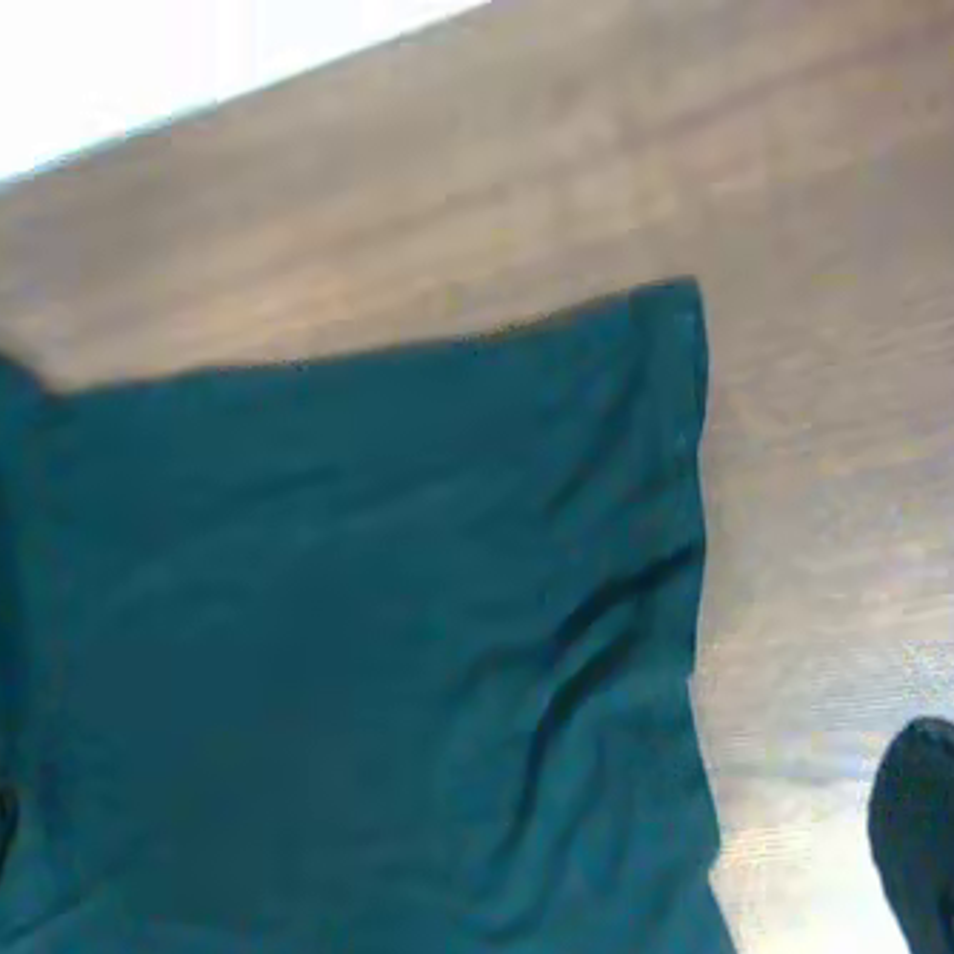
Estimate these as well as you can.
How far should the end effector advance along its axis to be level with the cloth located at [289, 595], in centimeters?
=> Approx. 35 centimeters
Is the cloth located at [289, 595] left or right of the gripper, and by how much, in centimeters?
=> Left: 8 centimeters
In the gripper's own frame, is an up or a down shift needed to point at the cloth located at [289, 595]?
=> Down
